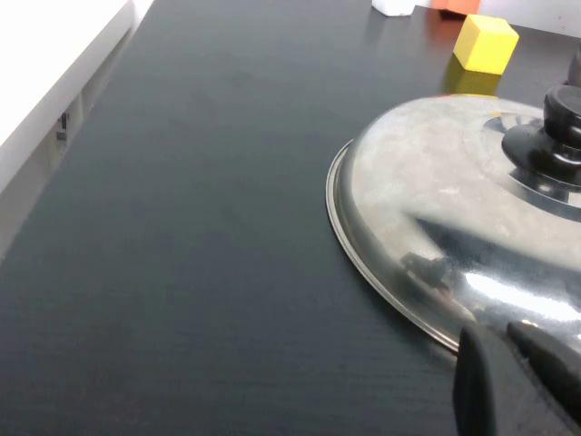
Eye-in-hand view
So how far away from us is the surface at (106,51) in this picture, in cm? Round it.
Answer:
55 cm
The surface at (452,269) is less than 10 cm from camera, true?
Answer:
no
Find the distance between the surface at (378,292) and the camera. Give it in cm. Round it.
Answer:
25 cm
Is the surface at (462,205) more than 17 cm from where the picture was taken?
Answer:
yes
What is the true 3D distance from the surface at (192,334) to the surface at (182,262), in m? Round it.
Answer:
0.04 m
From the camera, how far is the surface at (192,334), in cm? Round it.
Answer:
21 cm
